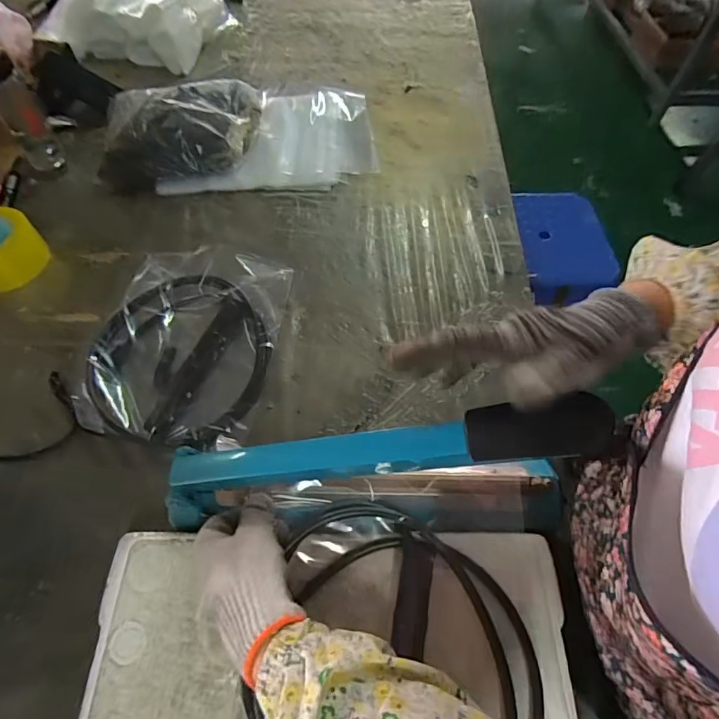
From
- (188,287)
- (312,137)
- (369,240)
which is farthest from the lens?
(312,137)

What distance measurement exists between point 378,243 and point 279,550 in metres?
0.51

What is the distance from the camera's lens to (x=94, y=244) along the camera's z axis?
728 mm

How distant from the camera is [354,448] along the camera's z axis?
0.35 m

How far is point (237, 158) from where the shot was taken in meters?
0.76

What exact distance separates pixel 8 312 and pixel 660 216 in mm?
2296

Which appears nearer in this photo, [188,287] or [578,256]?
[188,287]

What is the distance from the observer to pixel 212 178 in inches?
29.87

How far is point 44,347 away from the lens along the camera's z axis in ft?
1.96

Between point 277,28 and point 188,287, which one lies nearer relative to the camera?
point 188,287

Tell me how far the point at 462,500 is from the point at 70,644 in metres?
0.40

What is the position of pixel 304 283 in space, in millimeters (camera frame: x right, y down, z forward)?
(-81, -113, 659)

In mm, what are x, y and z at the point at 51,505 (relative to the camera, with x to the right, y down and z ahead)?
(-343, 162, 498)

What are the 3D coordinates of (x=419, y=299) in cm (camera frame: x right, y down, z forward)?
(8.7, -8.7, 64.7)

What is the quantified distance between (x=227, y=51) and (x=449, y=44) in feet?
1.66

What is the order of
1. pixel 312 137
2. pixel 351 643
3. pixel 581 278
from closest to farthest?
pixel 351 643 < pixel 312 137 < pixel 581 278

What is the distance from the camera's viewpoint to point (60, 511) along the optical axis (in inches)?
19.51

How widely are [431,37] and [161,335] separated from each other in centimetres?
95.3

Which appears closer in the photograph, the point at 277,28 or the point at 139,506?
the point at 139,506

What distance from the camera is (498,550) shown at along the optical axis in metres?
0.42

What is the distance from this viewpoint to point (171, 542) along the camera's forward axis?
41.9 cm

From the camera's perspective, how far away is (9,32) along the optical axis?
0.82m

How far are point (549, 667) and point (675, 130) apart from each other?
2.57 metres
